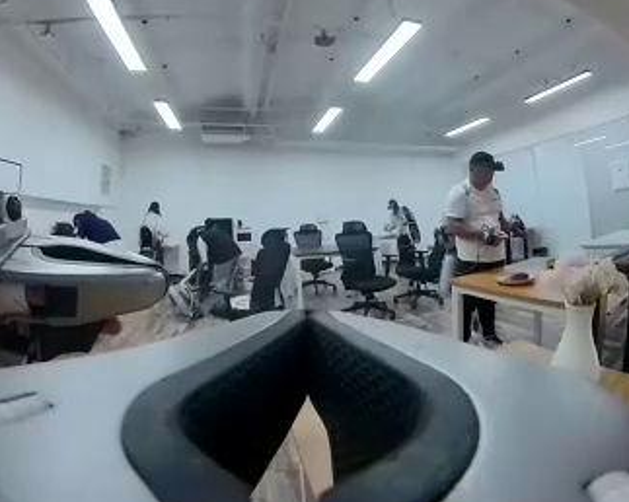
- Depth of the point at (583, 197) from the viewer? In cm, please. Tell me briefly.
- From the lens, the point at (583, 197) is about 398.7 centimeters away.
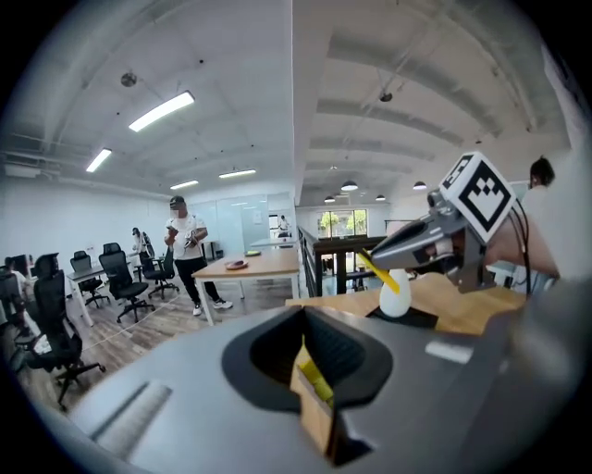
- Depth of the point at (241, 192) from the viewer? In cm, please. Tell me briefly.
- From the lens, the point at (241, 192) is about 500.5 centimeters away.
